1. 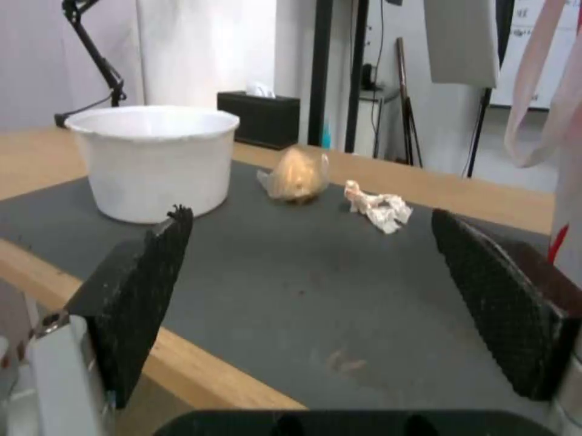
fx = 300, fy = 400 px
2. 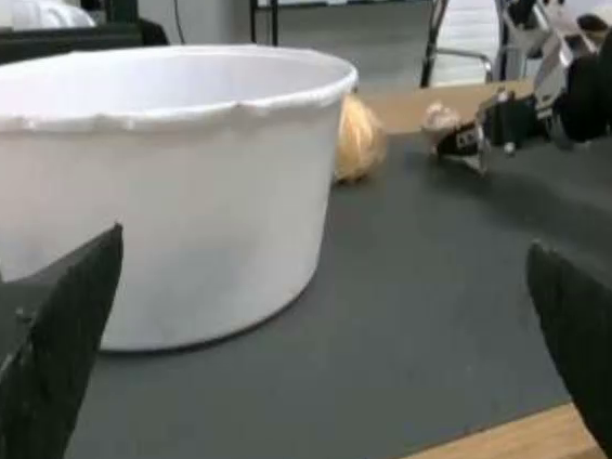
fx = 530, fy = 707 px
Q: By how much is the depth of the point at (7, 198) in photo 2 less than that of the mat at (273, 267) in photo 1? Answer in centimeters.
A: 11.0 centimeters.
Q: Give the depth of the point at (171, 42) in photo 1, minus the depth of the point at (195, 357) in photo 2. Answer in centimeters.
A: 73.7 centimeters.
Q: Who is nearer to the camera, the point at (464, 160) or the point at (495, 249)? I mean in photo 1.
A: The point at (495, 249).
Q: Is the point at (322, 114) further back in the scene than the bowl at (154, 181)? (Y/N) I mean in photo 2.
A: Y.
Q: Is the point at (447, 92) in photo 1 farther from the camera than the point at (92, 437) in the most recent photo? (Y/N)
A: Y.
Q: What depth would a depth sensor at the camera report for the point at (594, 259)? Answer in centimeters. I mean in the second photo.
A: 34.8 centimeters.
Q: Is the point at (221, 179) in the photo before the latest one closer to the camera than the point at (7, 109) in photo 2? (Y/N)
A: N.
